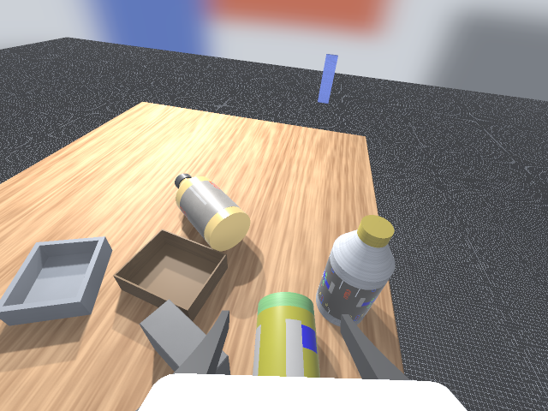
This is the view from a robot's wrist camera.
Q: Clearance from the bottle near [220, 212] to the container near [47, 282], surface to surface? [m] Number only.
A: 0.10
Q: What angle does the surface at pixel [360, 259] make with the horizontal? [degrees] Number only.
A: 56
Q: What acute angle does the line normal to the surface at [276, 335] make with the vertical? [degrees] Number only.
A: 24
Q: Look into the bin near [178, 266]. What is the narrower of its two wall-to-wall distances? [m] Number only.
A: 0.08
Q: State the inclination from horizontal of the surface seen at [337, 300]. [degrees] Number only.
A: 90
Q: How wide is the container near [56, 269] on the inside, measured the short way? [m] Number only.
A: 0.07
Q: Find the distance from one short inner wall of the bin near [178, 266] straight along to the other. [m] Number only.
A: 0.10
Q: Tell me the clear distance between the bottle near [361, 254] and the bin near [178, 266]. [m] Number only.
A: 0.12
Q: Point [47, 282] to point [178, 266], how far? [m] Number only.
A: 0.15
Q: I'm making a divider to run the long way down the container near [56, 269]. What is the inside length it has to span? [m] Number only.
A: 0.08
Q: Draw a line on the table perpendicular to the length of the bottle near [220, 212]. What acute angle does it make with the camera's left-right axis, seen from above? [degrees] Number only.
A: 44
